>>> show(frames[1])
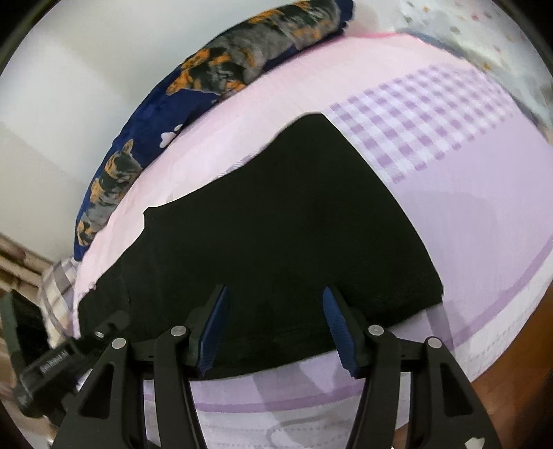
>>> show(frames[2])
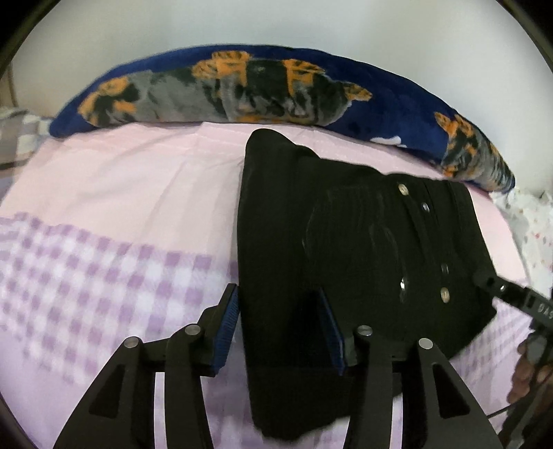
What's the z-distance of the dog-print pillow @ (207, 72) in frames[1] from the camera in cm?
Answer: I'd say 31.4cm.
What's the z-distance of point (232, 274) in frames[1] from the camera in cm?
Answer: Maybe 15.5cm.
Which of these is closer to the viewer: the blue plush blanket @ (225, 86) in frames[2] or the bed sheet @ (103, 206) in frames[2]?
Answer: The bed sheet is closer.
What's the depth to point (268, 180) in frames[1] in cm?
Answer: Around 17.6cm.
